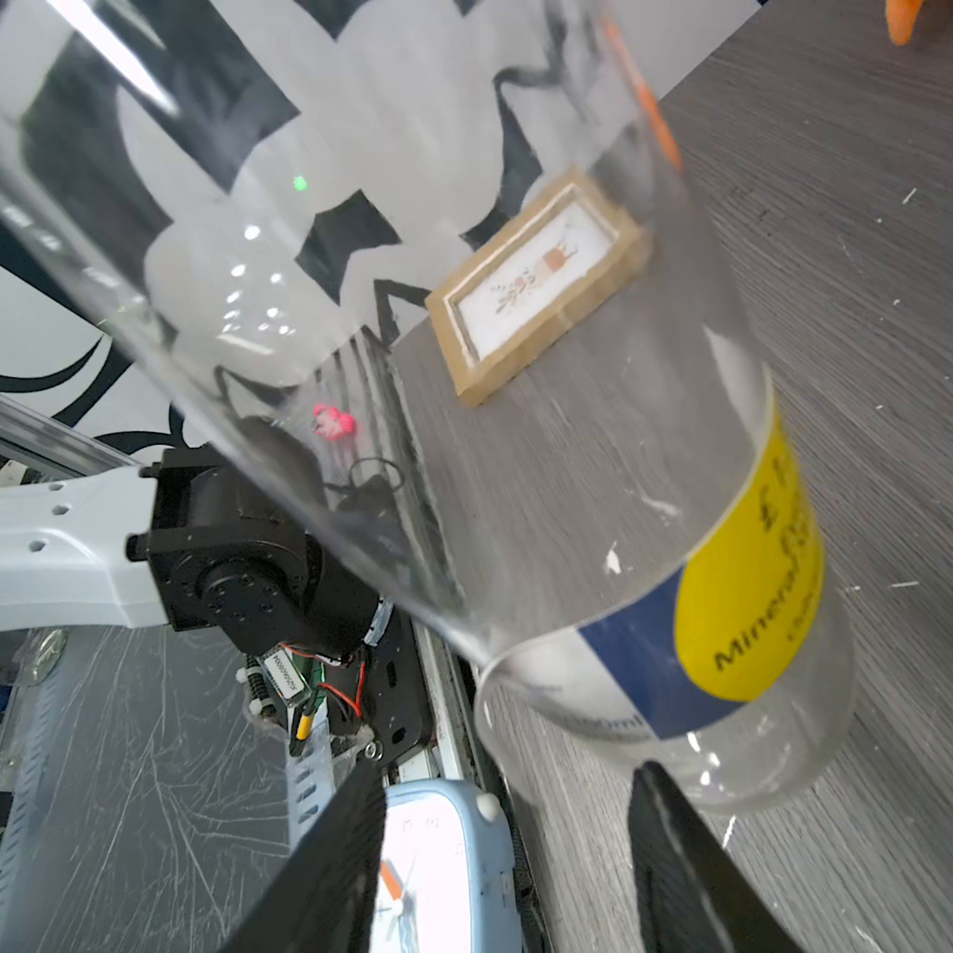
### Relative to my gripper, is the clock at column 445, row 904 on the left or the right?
left

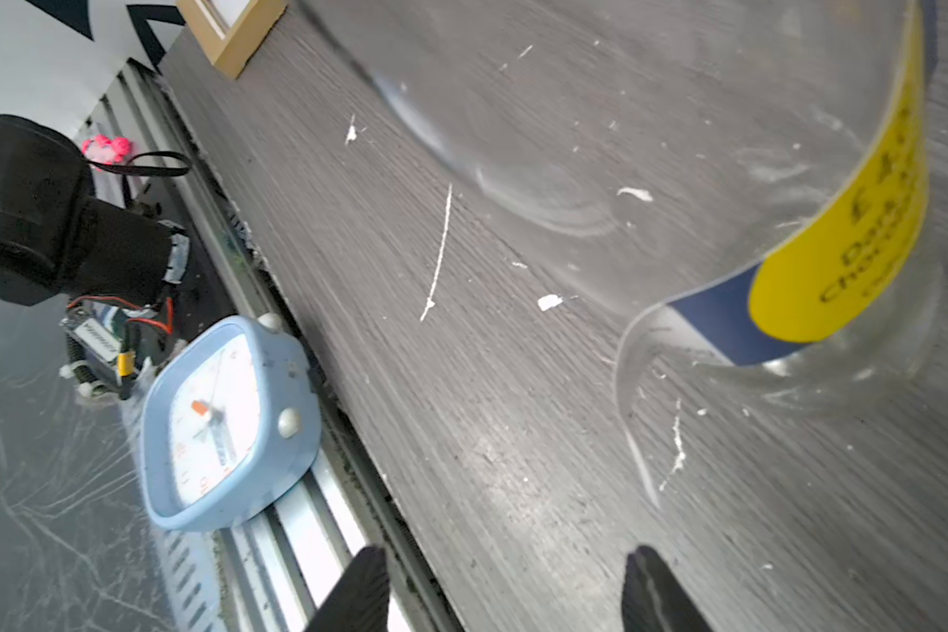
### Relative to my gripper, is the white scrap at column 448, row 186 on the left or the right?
left

